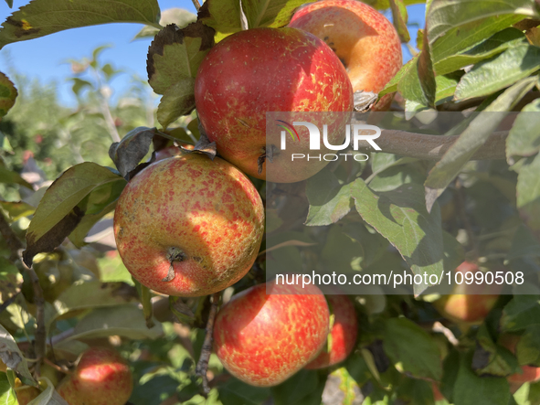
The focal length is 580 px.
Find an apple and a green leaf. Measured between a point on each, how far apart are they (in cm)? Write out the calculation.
Apple: pixel (268, 90), depth ≈ 30.2 cm
Green leaf: pixel (472, 140), depth ≈ 25.1 cm
Gap across the image ≈ 9.5 cm
Depth gap = 30.2 − 25.1 = 5.1 cm
Straight-line distance = √(gap across the image² + depth gap²) = √(9.5² + 5.1²) = 10.8 cm
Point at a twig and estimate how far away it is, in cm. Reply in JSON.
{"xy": [436, 144], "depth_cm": 32.1}
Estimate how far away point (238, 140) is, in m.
0.321
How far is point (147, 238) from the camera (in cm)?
31.0
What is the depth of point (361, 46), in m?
0.375
